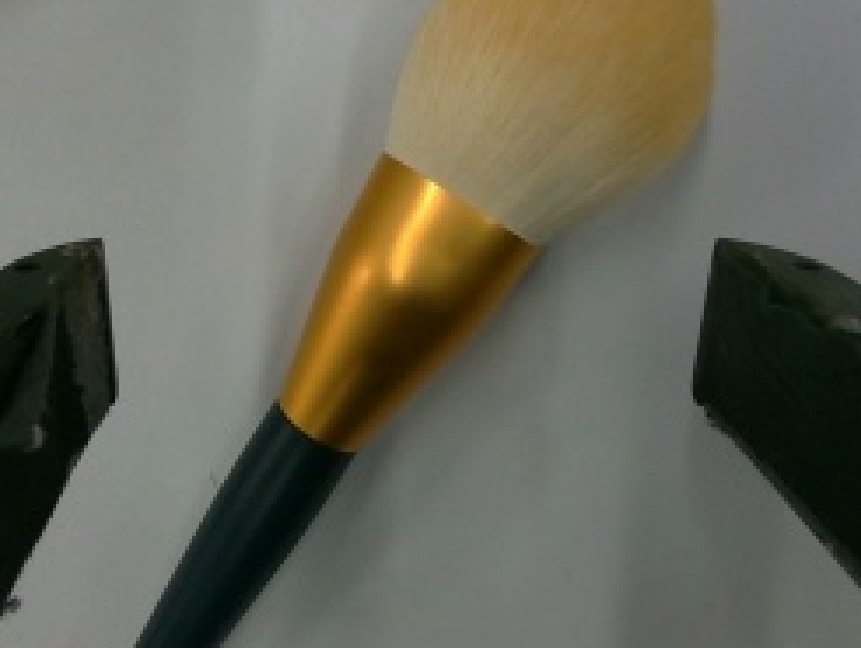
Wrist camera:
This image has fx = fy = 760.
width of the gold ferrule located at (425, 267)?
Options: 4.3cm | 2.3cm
2.3cm
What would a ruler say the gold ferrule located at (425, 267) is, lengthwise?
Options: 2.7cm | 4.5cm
4.5cm
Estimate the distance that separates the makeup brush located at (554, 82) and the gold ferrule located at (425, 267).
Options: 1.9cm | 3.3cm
3.3cm
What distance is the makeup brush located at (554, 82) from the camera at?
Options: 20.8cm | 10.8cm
10.8cm
